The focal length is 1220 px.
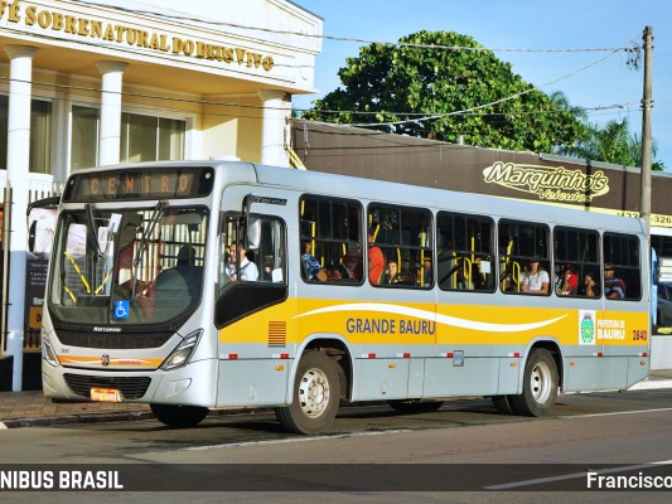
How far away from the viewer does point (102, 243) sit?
13717 mm

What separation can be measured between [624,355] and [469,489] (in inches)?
404

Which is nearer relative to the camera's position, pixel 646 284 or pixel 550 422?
pixel 550 422

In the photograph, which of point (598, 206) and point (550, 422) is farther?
point (598, 206)

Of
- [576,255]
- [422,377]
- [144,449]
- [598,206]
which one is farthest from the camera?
[598,206]

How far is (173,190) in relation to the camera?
13.5 m

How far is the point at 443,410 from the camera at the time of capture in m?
19.4

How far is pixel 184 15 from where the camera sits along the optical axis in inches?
897

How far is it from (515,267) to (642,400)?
6.18 metres

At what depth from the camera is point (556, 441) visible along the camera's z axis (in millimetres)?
14525

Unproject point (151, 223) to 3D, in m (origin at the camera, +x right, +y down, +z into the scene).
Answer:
(-2.04, -0.31, 13.47)

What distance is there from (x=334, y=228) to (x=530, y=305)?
4.58 metres

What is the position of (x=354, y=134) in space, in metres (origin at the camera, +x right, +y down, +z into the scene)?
(0.41, -2.55, 26.28)

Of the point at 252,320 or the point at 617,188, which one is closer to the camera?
the point at 252,320

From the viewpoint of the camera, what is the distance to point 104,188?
14.0 meters

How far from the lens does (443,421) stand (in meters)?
17.1

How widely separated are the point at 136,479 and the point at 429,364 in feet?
21.8

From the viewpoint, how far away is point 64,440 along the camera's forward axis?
13.4 meters

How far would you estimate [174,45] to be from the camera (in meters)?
22.6

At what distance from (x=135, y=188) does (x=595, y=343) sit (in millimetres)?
8855

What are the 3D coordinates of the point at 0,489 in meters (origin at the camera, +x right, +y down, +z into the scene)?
(-2.65, 1.88, 9.61)

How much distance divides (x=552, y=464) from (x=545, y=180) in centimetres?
1984

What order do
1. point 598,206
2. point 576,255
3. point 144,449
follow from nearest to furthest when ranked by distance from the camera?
point 144,449, point 576,255, point 598,206
